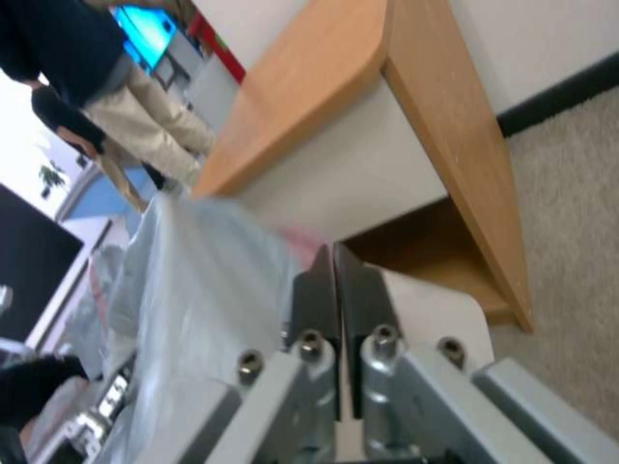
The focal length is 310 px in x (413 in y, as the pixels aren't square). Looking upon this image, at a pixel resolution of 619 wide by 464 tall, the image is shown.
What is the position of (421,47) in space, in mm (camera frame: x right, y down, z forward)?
(126, -159, 358)

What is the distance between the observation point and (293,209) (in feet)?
1.52

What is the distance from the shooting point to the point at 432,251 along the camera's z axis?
24.42 inches

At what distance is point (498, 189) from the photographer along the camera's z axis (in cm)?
51.5

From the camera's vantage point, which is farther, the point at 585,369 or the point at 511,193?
the point at 511,193

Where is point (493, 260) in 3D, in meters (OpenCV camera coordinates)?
(0.241, 0.026, 0.416)

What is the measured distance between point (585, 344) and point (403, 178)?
13.51 inches

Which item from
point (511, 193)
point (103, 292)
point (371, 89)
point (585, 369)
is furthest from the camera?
point (103, 292)

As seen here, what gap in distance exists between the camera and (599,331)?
449 millimetres

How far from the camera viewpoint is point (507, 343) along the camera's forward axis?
52.1cm

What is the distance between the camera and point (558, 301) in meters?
0.50

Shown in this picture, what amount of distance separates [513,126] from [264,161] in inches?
23.23

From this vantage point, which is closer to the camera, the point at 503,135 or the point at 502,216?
the point at 502,216

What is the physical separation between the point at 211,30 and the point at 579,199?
0.91 meters

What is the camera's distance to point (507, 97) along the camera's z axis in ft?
2.15

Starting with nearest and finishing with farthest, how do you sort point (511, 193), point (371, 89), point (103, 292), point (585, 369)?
point (371, 89) < point (585, 369) < point (511, 193) < point (103, 292)

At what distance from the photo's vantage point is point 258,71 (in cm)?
63.6

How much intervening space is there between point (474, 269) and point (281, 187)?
1.169ft

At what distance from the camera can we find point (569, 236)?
1.748 ft

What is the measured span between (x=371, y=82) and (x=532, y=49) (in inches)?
19.69

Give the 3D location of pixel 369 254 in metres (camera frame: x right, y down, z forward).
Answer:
(0.135, 0.037, 0.734)

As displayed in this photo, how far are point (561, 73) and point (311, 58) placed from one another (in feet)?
1.73

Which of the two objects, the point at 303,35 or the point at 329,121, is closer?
the point at 329,121
